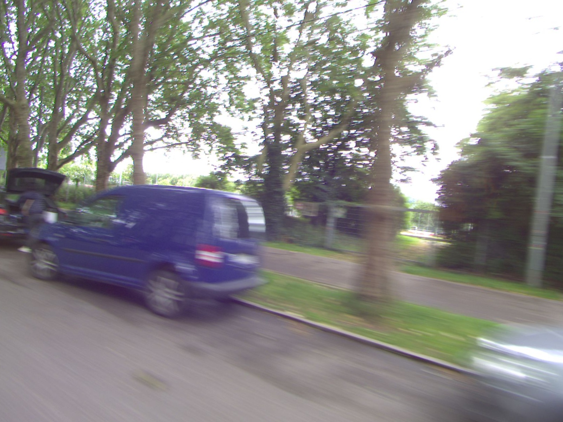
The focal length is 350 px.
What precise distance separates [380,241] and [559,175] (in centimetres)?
880

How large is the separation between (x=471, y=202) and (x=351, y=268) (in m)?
5.39

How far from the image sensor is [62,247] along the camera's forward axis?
227 inches

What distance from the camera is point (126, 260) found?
17.1ft

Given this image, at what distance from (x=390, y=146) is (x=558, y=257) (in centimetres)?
937

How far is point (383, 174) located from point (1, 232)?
27.8 ft

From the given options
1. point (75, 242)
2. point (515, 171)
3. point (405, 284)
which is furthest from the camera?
point (515, 171)

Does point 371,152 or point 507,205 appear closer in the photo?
point 371,152

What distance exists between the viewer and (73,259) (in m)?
5.64

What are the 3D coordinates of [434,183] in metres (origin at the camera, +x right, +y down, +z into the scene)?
(6.12, -1.07, 13.76)

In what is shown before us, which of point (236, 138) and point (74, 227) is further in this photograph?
point (236, 138)

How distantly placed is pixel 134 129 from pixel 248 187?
1442cm

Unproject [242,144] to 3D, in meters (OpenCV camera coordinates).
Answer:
(-2.85, -4.69, 25.57)

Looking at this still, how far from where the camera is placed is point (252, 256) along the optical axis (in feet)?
18.0

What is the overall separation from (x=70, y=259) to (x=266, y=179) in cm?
1127

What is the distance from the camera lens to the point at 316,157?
23.4m

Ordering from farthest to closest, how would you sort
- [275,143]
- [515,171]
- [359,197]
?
[359,197]
[275,143]
[515,171]

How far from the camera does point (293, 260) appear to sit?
37.3 ft

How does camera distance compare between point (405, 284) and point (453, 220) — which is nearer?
point (405, 284)

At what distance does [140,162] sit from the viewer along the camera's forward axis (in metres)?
10.2

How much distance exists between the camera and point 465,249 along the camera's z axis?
13282 mm

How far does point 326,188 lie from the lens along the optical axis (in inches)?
761

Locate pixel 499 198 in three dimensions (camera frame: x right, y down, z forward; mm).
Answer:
(8927, -476, 14039)
